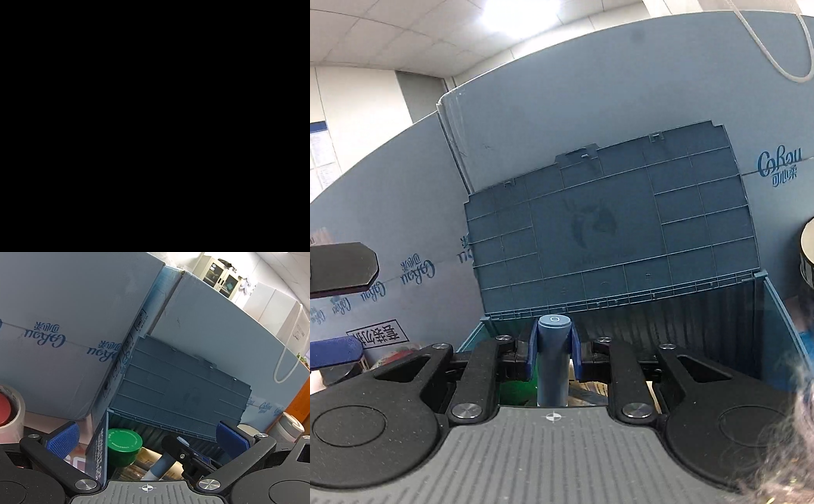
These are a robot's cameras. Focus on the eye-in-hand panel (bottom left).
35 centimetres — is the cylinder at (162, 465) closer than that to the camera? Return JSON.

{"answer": true}

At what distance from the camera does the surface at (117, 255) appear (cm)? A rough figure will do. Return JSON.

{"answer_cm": 20}

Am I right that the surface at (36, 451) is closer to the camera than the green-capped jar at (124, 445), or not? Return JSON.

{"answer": true}

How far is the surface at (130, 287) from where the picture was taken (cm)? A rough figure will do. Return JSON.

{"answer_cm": 23}

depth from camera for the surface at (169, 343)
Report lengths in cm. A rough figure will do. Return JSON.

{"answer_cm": 26}

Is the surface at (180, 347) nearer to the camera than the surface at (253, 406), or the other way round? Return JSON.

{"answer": "surface at (180, 347)"}

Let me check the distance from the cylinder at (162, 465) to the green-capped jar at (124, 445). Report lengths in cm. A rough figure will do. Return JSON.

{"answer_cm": 5}

